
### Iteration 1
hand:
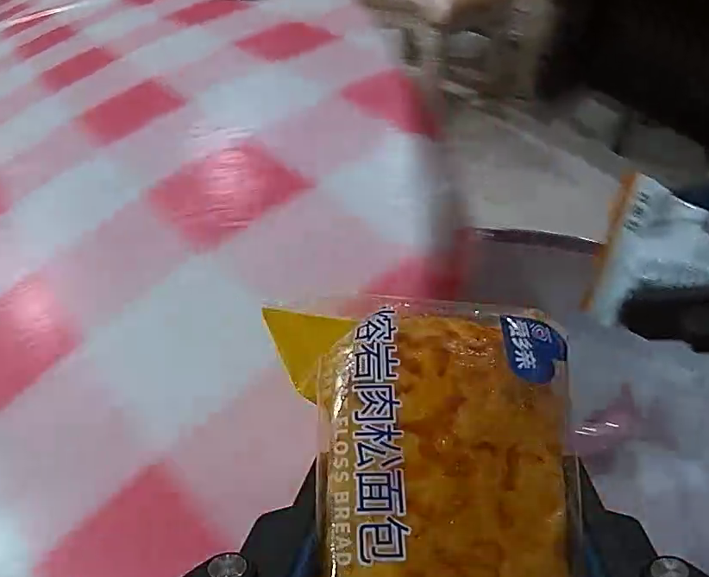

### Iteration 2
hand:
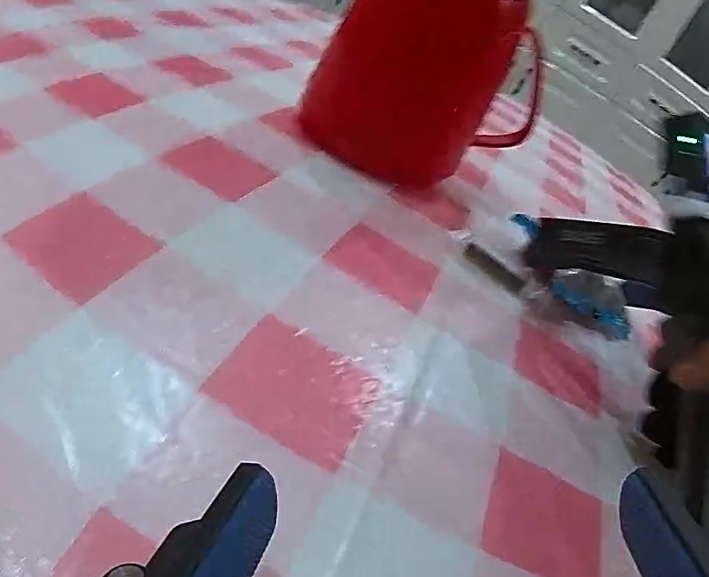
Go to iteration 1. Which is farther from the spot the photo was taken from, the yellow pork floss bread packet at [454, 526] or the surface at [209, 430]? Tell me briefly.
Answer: Probably the surface at [209, 430].
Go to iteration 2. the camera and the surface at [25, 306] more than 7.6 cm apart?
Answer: Yes
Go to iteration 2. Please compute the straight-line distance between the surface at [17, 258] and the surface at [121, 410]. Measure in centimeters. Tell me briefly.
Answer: The distance is about 8.3 cm.
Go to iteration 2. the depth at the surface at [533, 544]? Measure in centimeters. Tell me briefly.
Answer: Close to 17.6 cm.
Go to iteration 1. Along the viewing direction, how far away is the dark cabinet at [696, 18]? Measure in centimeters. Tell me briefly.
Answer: I'd say 122.3 cm.
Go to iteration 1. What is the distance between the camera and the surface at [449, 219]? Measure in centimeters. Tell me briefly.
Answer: Its depth is about 21.0 cm.
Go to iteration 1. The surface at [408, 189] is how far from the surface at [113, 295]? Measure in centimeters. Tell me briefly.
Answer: They're about 12.4 cm apart.
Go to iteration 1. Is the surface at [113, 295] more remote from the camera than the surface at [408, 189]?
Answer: No
